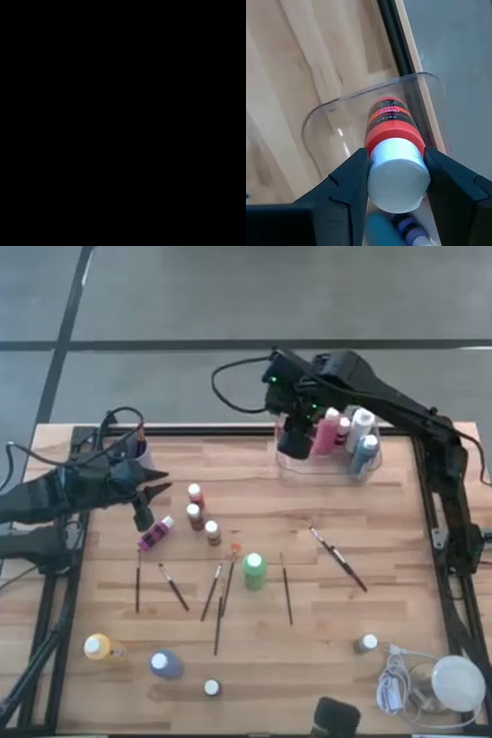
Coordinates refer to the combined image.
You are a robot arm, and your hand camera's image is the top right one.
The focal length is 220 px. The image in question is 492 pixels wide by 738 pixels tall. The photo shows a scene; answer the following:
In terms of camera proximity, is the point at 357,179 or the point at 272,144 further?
the point at 272,144

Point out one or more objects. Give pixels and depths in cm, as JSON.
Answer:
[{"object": "red bottle", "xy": [391, 123], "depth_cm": 11.4}]

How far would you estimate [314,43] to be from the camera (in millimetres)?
319

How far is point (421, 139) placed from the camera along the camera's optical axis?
0.108m

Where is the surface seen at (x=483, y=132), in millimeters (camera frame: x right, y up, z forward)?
(743, -60, 1404)

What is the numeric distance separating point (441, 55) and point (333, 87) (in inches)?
44.34

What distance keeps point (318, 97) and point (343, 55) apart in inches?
2.87

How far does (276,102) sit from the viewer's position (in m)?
0.314

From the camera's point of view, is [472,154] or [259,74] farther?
[472,154]

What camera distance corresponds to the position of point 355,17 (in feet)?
1.079

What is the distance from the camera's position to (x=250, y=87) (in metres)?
0.304

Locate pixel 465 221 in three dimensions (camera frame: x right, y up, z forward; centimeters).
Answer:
(3.0, -3.1, 6.8)

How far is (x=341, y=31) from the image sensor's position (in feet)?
1.070

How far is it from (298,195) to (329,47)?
8.73 inches

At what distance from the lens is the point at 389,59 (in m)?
0.347

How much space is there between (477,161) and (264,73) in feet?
4.681

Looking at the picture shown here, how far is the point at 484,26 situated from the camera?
53.05 inches

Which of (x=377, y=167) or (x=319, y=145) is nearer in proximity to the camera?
(x=377, y=167)
